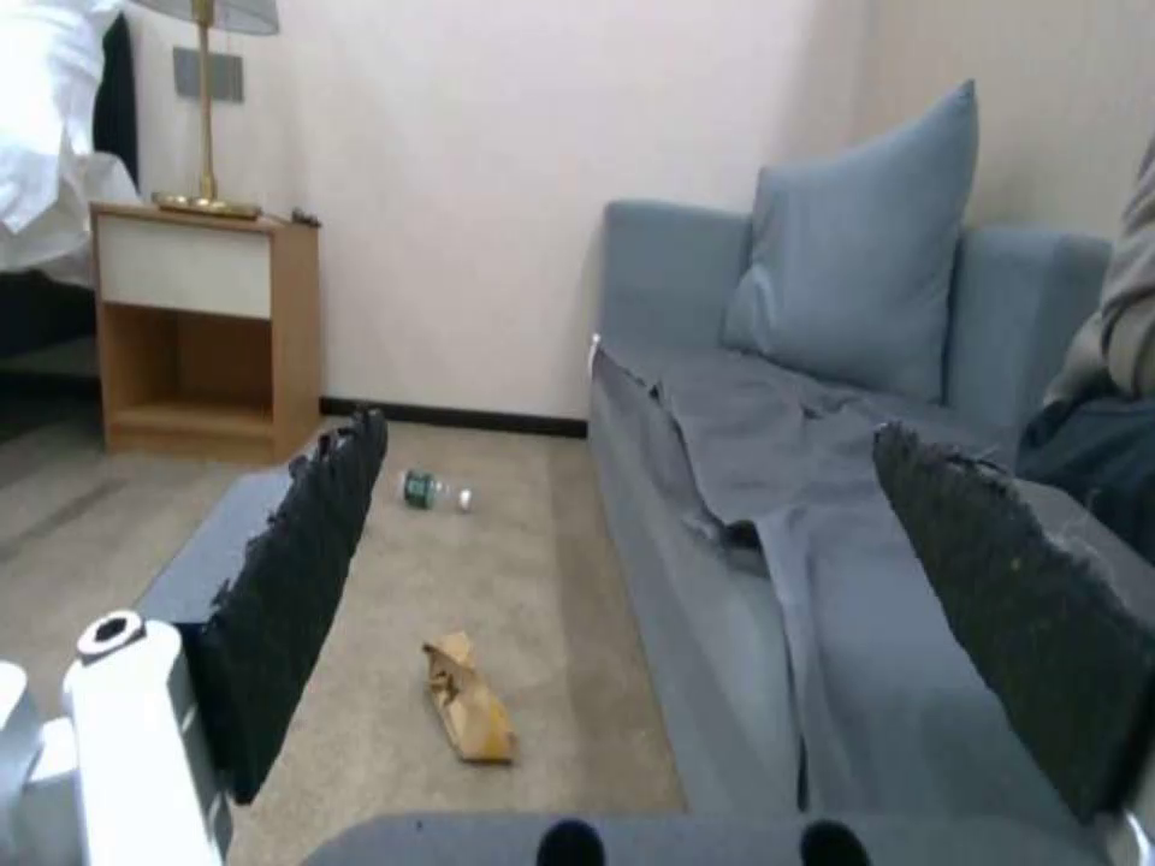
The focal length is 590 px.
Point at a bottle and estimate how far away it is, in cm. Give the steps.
Pixel: (422, 491)
Edge pixels: (398, 485), (471, 500)
Size in the image = sqrt((471 - 398)^2 + (500 - 485)^2) = 75 px
Real size: about 16.8 cm
Depth = focal length * real size / size in the image = 590 * 16.8 / 75 = 132.2 cm
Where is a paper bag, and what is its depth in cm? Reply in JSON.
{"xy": [475, 719], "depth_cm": 76.1}
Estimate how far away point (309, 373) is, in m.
1.64
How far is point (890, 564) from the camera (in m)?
0.53
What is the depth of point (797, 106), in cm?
180.4
